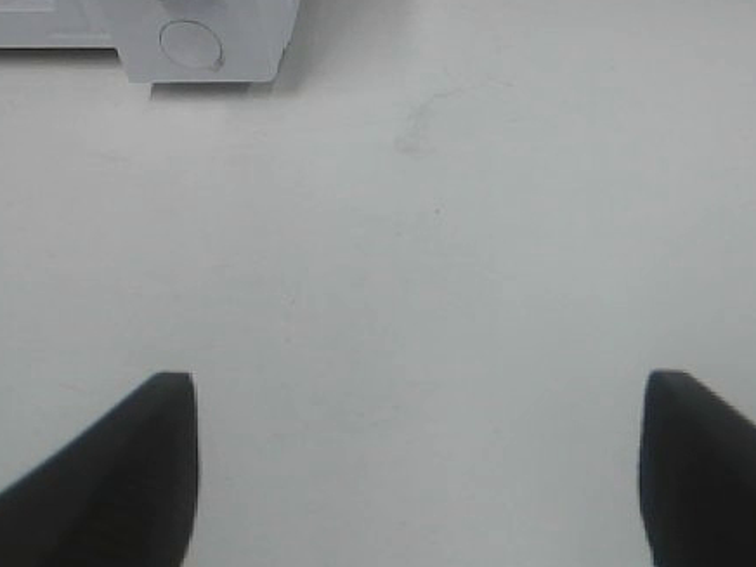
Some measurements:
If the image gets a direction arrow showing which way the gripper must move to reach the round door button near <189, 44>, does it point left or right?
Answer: left
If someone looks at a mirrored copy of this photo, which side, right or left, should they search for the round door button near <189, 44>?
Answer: right
